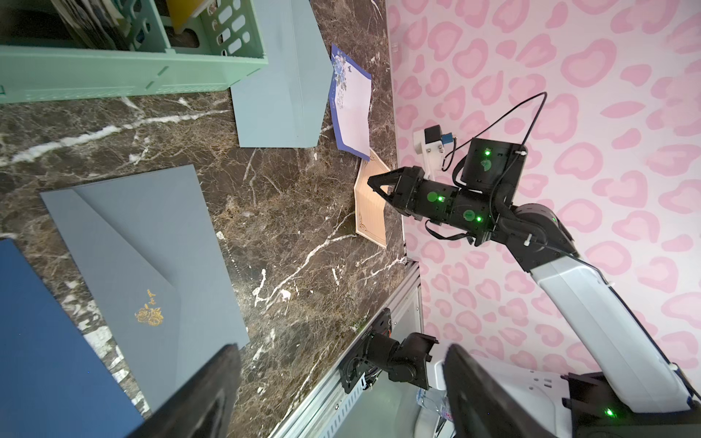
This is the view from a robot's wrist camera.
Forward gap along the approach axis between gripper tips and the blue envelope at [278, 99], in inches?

about 11.9 inches

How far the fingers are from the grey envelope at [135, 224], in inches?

about 9.3 inches

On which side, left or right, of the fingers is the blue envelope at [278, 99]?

left

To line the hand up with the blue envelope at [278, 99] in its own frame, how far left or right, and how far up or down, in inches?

3.4 inches to the left and 2.9 inches up

